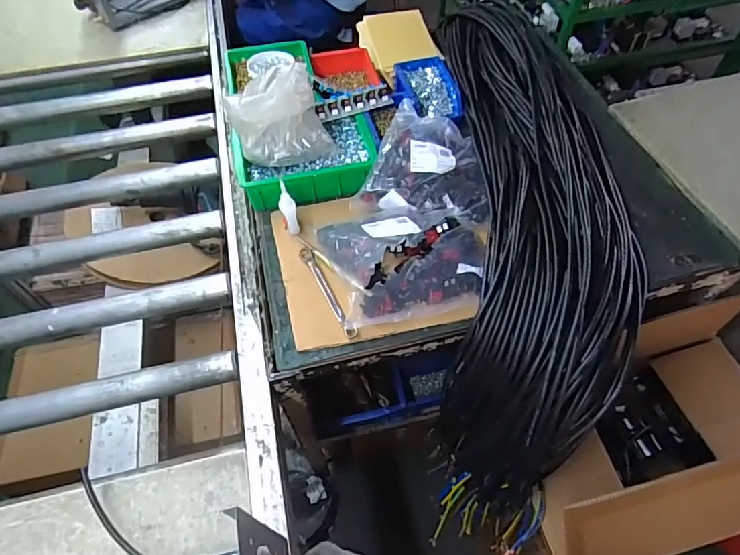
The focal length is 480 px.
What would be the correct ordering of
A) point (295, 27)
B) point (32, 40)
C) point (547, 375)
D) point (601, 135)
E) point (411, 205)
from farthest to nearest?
1. point (295, 27)
2. point (32, 40)
3. point (601, 135)
4. point (411, 205)
5. point (547, 375)

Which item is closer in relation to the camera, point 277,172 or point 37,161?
point 277,172

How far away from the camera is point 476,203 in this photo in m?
0.854

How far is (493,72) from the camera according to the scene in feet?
3.473

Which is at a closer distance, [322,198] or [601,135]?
[322,198]

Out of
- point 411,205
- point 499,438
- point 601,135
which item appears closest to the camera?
point 499,438

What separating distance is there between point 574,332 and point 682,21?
152.8 centimetres

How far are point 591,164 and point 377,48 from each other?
0.577 meters

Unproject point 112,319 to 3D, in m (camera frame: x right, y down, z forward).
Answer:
(-0.440, 0.071, 0.821)

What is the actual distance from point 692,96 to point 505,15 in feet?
1.554

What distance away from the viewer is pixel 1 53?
1242mm

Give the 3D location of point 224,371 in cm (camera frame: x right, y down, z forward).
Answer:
(-22.6, 14.5, 74.5)

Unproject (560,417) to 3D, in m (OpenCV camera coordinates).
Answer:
(0.281, 0.206, 0.708)

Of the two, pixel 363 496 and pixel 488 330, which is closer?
pixel 488 330

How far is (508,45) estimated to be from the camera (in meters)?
1.082

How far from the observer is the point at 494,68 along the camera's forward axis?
1.062 m

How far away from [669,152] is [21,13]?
171.0 cm

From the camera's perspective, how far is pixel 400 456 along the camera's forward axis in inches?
52.89

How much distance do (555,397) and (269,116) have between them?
2.079 feet

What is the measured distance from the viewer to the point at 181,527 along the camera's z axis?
603mm

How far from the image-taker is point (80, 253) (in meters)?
0.888

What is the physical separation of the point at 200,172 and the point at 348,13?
0.922 m

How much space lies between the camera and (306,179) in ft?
2.833
